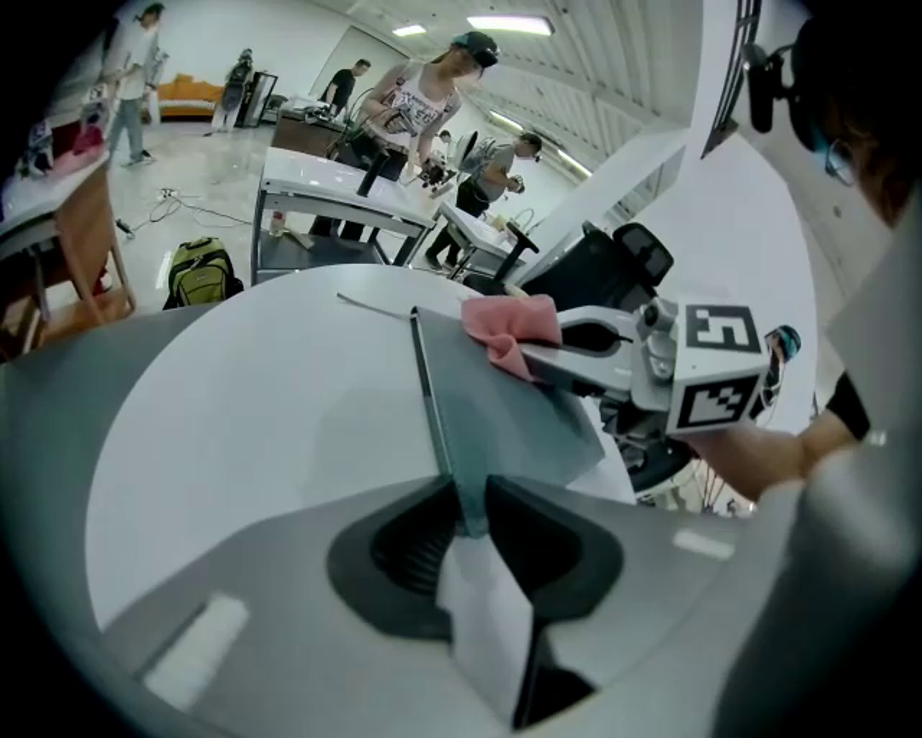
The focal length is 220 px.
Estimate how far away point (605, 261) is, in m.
0.956
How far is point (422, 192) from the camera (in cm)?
284.6
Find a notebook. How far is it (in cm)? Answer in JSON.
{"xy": [504, 411], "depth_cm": 15.2}
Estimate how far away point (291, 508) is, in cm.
6.4
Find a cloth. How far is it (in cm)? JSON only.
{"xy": [507, 332], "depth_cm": 18.6}
